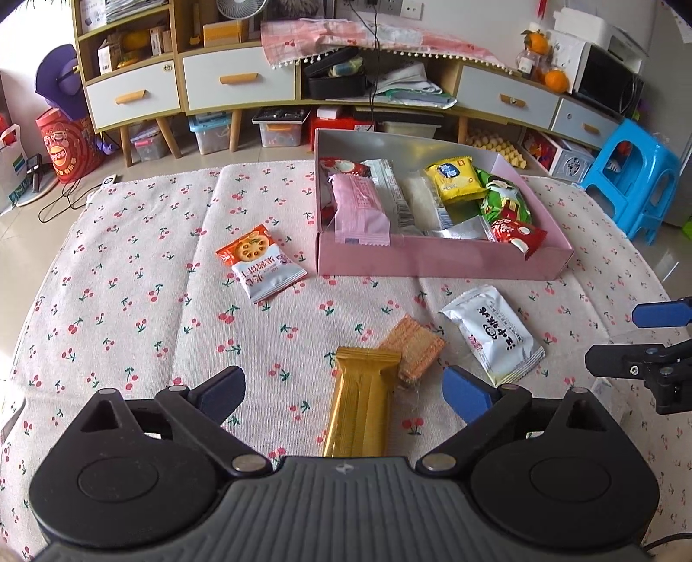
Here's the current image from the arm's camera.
Of the point at (168, 289) and the point at (229, 363), the more remote from the camera is the point at (168, 289).
Comparing the point at (186, 273) with the point at (340, 452), the nearer to the camera is the point at (340, 452).
The point at (305, 265) sits two hundred sixty-nine millimetres from the camera.
The estimated depth of the point at (545, 384) from the camera is two hundred thirteen millimetres.
The range from the camera to the point at (327, 400) is one hundred ninety-five millimetres.
